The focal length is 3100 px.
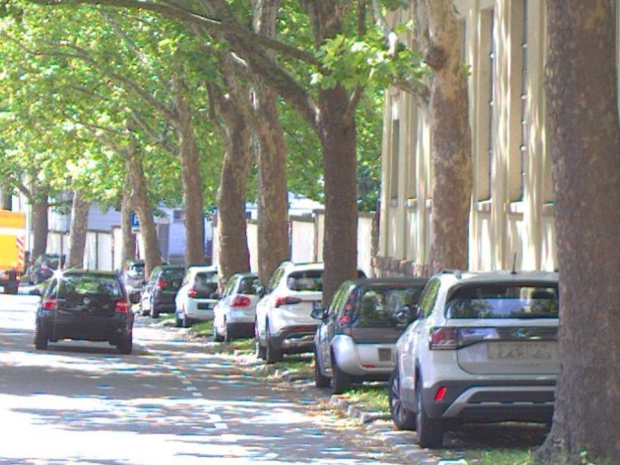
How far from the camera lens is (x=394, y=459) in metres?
25.7

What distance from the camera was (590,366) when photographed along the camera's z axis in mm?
21973

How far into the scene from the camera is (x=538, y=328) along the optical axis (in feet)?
88.6

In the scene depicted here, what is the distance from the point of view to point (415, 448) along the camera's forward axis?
1067 inches

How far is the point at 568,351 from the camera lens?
26.9 m
